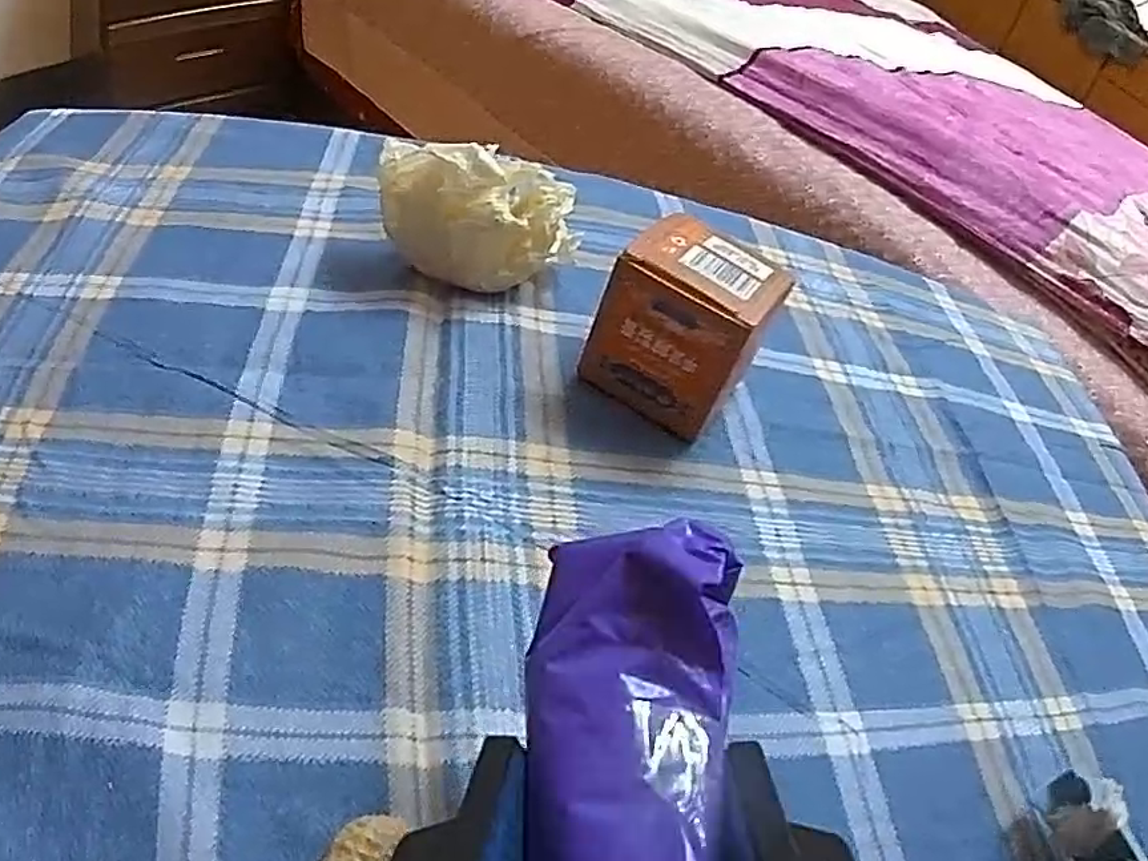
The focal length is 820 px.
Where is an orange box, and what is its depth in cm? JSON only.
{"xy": [681, 324], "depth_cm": 22.5}
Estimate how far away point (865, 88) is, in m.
0.825
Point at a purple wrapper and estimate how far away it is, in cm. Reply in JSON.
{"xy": [628, 804], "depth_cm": 10.4}
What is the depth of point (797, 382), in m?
0.295
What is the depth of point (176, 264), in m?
0.236
